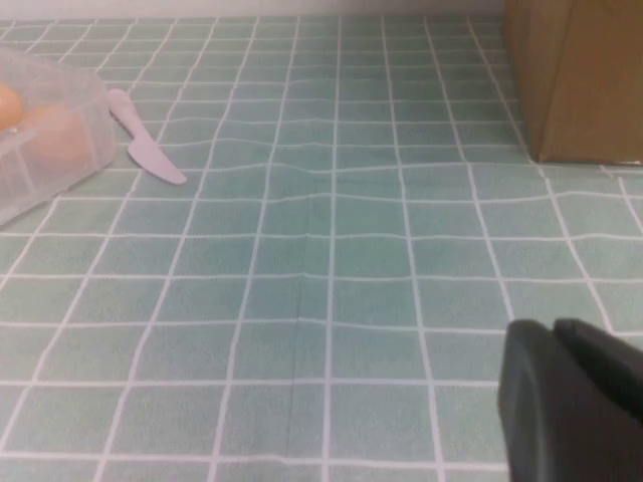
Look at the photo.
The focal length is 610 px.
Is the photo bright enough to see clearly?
Yes, the scene is evenly lit and easy to see.
Which is closer to the camera if you compare the brown cardboard box at column 583, row 70 and point column 600, row 338?
point column 600, row 338
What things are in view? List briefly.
Clear container with orange round items, pink knife, brown box, dark gripper part, tiled surface
Between point column 57, row 302 and point column 219, row 393, which is further from where the shot was taken?
point column 57, row 302
How far is point column 55, row 402 to the brown cardboard box at column 583, row 70, in millimeters?
360 mm
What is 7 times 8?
Seven times eight is 56.
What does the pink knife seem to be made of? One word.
Plastic
